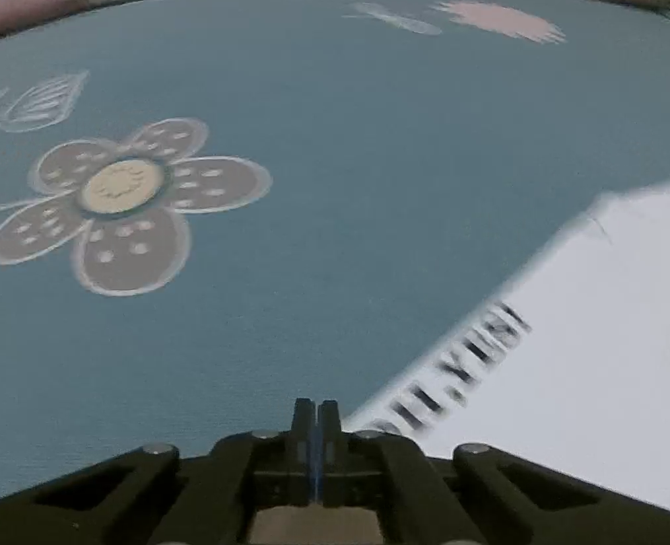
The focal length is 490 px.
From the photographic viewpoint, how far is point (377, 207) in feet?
0.85

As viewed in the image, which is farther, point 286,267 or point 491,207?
point 491,207

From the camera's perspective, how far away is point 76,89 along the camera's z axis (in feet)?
1.30

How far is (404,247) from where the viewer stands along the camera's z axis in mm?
239

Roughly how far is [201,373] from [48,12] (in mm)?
756

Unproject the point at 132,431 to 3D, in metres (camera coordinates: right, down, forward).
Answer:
(-0.077, 0.060, 0.171)

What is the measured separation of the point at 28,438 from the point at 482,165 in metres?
0.28

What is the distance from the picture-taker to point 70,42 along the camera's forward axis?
0.52 metres

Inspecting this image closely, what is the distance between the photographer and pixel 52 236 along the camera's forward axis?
251 mm

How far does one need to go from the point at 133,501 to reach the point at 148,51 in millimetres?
491

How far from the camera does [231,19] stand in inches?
20.10

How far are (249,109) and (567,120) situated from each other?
240 mm

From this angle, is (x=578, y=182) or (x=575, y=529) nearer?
(x=575, y=529)

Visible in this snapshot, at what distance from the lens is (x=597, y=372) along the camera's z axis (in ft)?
0.59

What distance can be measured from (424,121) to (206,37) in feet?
0.93

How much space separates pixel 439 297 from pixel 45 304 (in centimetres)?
19.0

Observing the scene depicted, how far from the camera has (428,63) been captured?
402 millimetres

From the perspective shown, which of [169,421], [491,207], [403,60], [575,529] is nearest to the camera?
[575,529]

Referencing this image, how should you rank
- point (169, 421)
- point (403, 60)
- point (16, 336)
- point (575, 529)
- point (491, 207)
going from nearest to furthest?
point (575, 529), point (169, 421), point (16, 336), point (491, 207), point (403, 60)

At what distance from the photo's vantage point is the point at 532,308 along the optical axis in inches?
7.99

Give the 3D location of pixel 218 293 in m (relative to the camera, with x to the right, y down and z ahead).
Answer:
(-0.053, 0.009, 0.220)

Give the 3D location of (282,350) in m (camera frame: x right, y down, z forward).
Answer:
(-0.021, 0.031, 0.198)

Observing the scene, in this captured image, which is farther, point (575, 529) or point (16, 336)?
point (16, 336)
